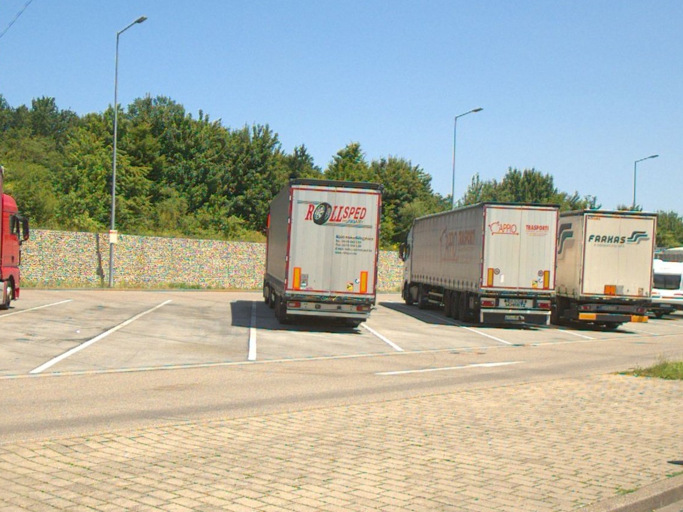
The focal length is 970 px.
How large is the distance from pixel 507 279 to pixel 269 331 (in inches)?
397

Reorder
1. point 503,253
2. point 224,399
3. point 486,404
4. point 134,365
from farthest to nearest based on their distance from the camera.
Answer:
1. point 503,253
2. point 134,365
3. point 224,399
4. point 486,404

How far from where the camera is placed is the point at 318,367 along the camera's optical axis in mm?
17383

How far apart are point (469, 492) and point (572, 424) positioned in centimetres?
359

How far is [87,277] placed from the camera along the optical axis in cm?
4670

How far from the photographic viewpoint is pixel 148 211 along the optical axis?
175ft

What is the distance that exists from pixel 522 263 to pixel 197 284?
2319cm

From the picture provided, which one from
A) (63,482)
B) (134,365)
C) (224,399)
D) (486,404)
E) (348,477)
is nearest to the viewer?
(63,482)

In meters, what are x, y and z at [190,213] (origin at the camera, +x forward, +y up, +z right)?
(57.42, 2.41, -9.05)

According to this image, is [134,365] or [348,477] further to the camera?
[134,365]

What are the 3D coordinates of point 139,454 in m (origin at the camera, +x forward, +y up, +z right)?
(7.49, -1.49, -1.59)

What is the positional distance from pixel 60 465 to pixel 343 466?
6.93 feet

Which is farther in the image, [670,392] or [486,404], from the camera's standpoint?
[670,392]

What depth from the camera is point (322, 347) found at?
73.0ft

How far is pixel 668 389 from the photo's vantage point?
13.5 metres

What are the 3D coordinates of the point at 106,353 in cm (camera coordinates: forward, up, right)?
(1851, -180, -456)

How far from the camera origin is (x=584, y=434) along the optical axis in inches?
370

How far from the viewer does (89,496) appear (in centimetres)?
609

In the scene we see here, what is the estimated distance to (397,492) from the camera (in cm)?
658

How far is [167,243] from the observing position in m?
51.1

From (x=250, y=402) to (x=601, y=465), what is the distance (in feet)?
16.7

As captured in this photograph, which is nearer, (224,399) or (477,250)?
(224,399)

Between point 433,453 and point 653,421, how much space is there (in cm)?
349
